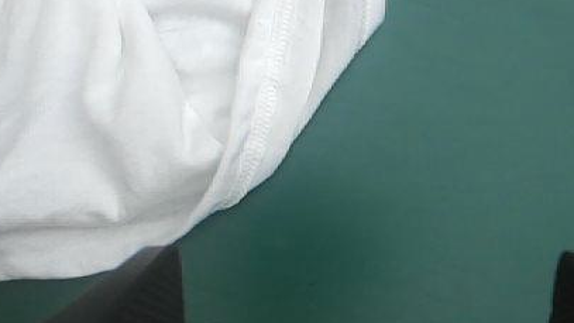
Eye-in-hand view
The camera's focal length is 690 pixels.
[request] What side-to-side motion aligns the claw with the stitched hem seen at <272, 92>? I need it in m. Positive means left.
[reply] +0.040
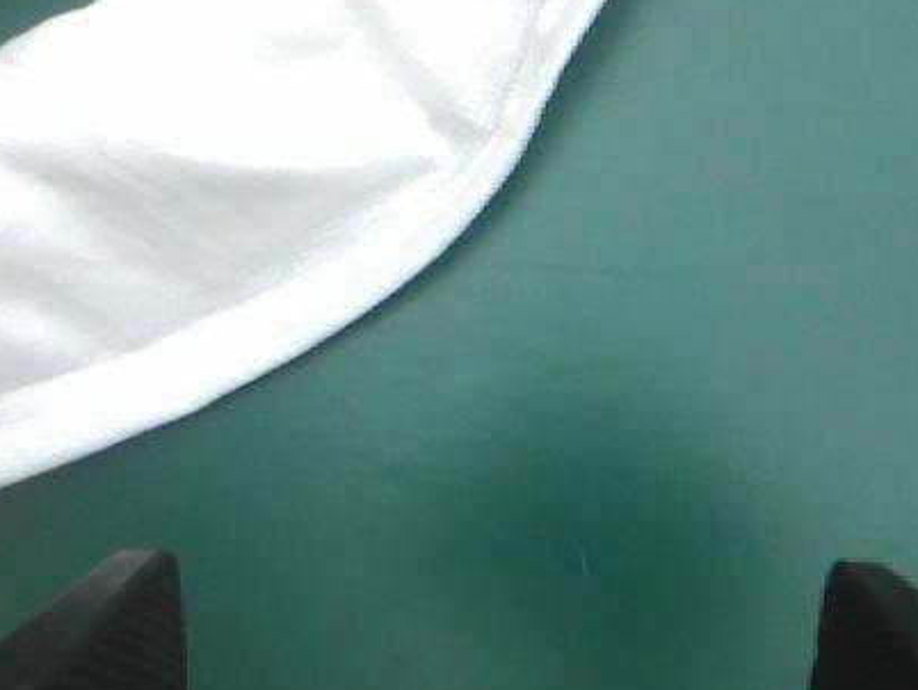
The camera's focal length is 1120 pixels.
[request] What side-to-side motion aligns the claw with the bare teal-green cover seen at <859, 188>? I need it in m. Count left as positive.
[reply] -0.080
